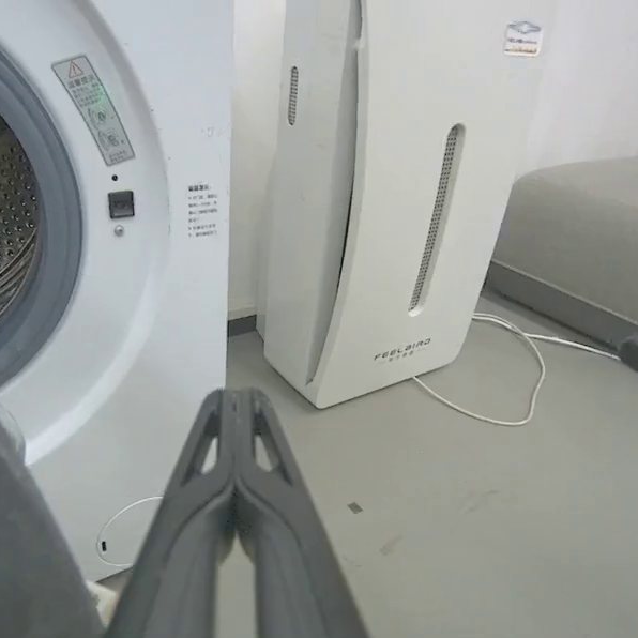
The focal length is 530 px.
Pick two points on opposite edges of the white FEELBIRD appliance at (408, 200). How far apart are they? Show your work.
Physical size: about 41.7 cm
Opposite edges: (269, 187), (503, 210)
Apparent size = sqrt((503 - 269)^2 + (210 - 187)^2) = 235 px
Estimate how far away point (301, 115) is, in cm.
79.6
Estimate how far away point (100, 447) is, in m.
0.553
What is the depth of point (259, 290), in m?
1.181
